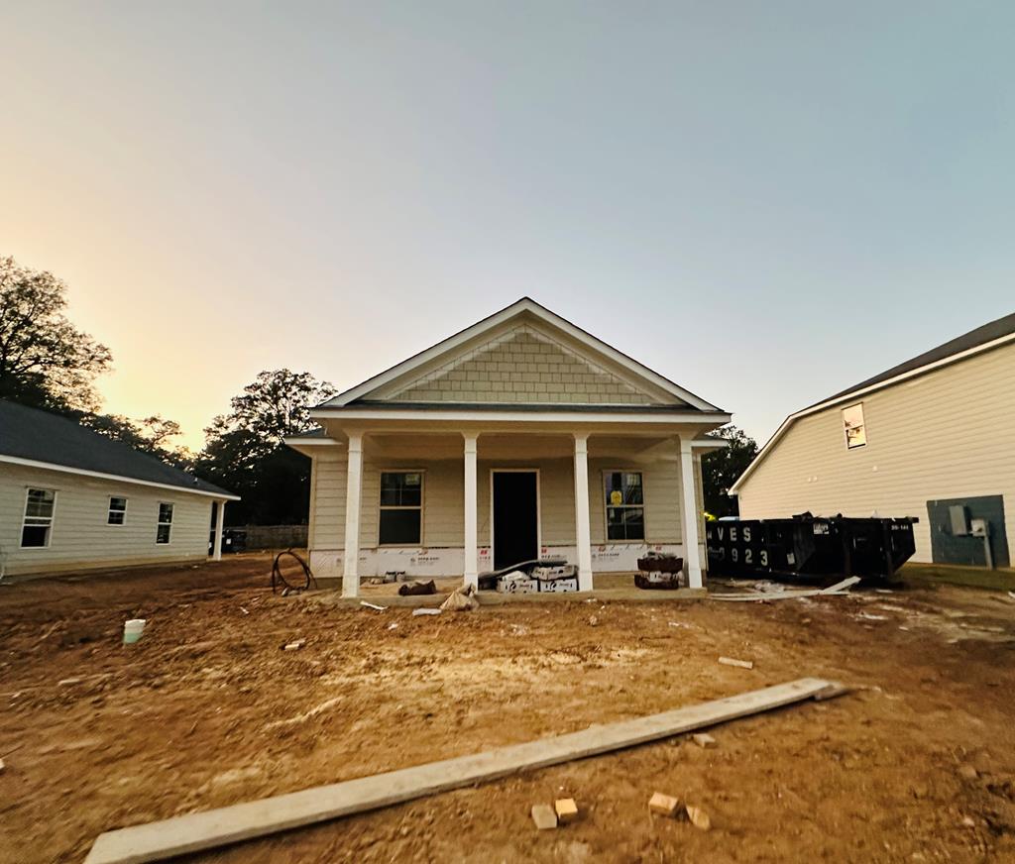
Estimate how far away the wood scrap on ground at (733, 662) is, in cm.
469.5
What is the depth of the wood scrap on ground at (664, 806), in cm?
219.8
